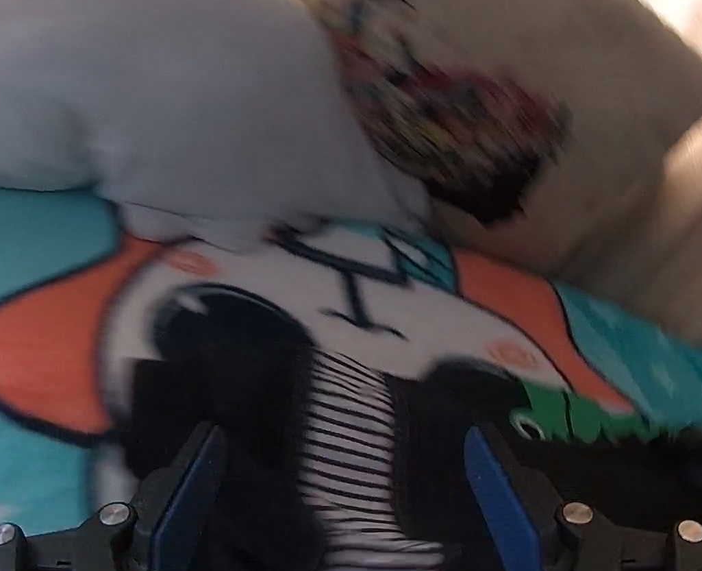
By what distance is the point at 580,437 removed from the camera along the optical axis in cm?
27.0

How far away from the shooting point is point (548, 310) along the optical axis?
390mm

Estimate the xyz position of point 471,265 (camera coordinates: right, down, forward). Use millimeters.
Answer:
(114, -20, 390)

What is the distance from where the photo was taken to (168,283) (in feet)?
0.797

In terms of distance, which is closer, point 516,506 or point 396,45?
point 516,506

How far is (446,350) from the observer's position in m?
0.289

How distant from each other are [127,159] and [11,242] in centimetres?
9.8

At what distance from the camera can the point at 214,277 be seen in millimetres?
263

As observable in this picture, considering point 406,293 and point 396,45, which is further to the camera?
point 406,293

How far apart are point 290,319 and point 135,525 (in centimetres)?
19.7

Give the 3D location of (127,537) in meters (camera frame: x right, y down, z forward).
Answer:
(-0.043, 0.047, 0.062)

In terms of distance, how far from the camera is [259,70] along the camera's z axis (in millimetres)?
235

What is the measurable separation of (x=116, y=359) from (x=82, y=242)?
0.103 metres

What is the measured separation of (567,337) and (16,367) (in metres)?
0.430

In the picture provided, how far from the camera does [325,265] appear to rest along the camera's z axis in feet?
1.021

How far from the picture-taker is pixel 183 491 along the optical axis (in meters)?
0.077

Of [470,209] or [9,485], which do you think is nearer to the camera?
[9,485]

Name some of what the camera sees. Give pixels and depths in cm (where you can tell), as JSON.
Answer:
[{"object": "printed cushion", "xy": [488, 76], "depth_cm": 25.8}, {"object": "grey pillow", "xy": [132, 83], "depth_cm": 20.6}, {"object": "pants", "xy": [283, 460]}]
